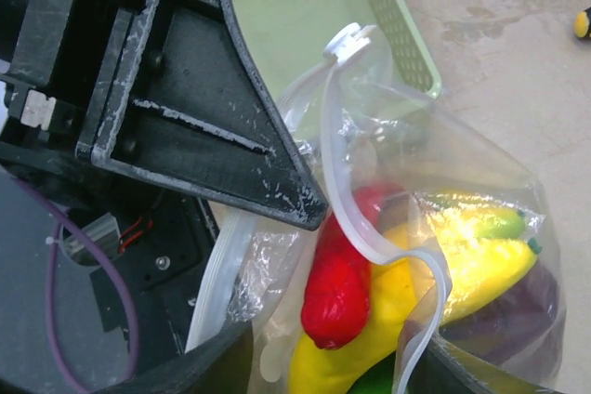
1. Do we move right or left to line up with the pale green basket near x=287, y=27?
left
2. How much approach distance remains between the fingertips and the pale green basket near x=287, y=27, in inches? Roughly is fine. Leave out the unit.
16
